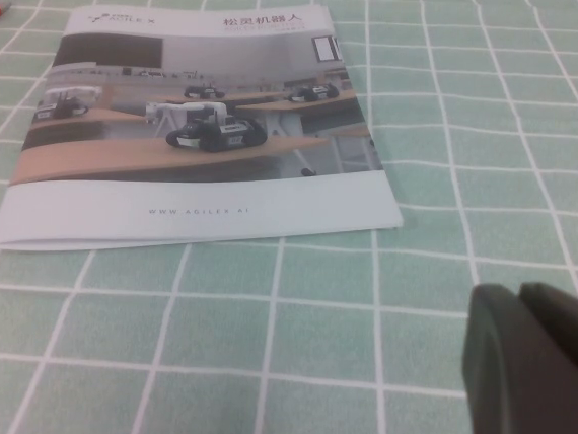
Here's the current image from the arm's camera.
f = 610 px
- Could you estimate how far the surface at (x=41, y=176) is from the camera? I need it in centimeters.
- 34.6 centimeters
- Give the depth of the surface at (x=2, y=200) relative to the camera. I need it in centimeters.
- 34.1 centimeters
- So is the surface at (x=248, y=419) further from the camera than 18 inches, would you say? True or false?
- false
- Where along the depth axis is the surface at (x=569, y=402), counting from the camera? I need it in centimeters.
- 7.5 centimeters
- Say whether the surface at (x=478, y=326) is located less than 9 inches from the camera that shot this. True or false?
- true
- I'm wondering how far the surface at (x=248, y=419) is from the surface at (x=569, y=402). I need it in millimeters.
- 184 millimeters
